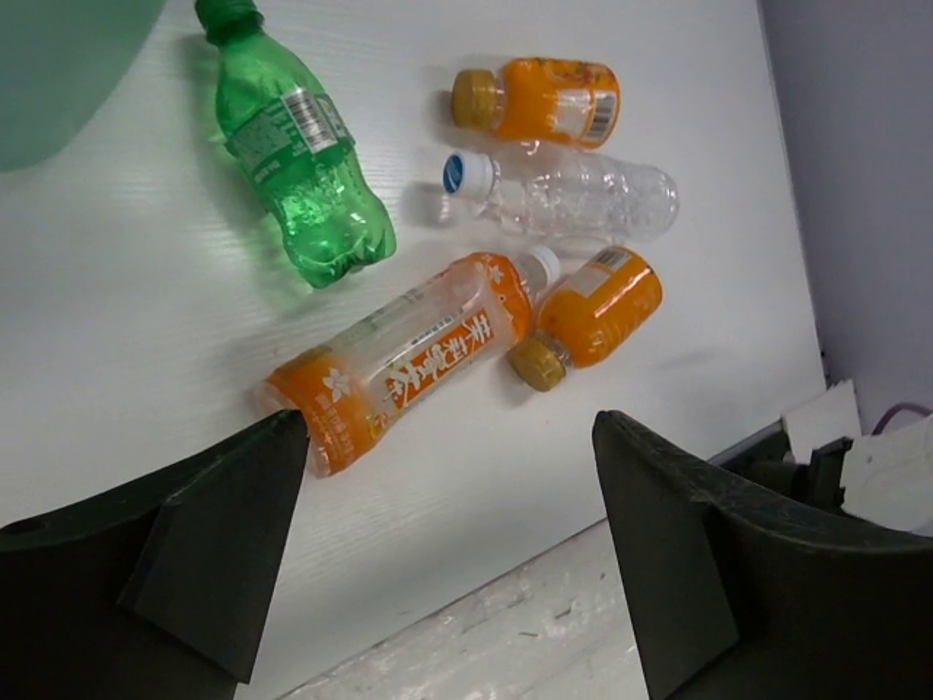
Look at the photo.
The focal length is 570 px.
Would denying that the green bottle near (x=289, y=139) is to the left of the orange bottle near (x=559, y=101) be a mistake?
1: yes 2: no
1
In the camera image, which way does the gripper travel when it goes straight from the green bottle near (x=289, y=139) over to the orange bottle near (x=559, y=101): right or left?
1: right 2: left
1
